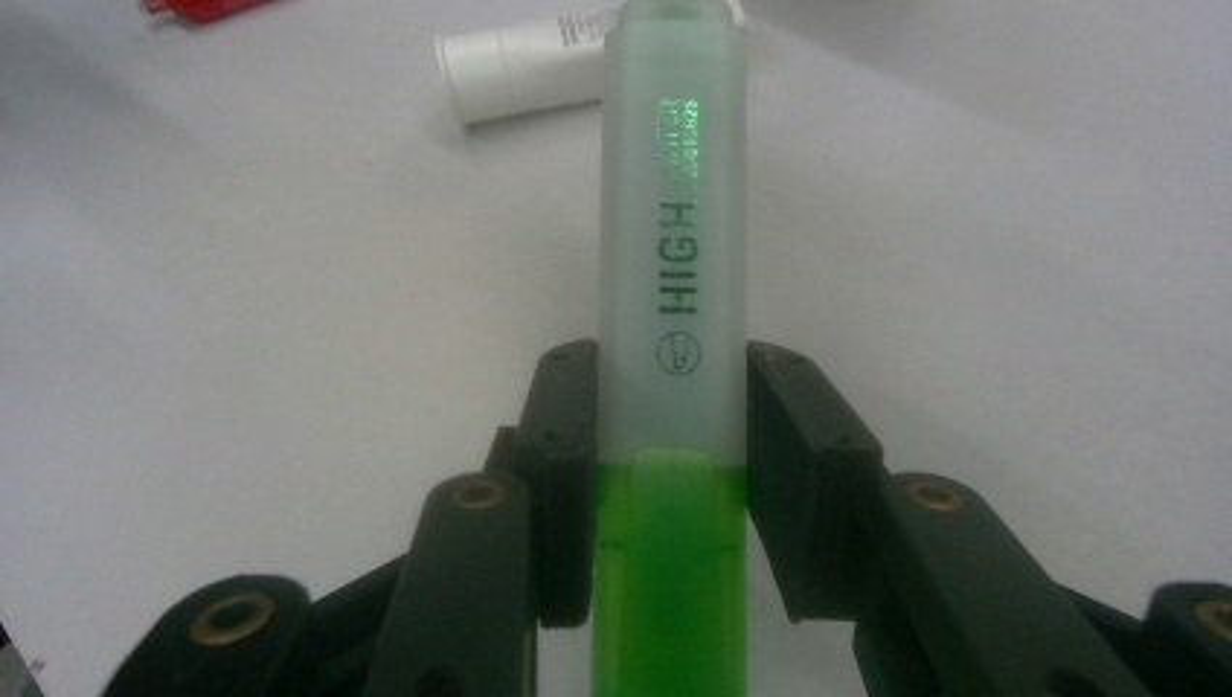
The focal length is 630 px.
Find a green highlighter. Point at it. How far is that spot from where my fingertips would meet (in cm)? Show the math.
Where the fingertips would meet: at (665, 385), depth ≈ 11.2 cm
Green highlighter: at (669, 573), depth ≈ 7.5 cm
Forward = object depth − fingertip depth = 7.5 − 11.2 = -3.7 cm
Right of the fingertips ≈ -0.2 cm
Down from the fingertips ≈ 2.0 cm
Straight-line distance = √(forward² + right² + down²) = √((-3.7)² + (-0.2)² + 2.0²) = 4.2 cm
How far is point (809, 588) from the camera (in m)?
0.073
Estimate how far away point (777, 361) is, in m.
0.089
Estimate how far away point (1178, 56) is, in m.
0.185
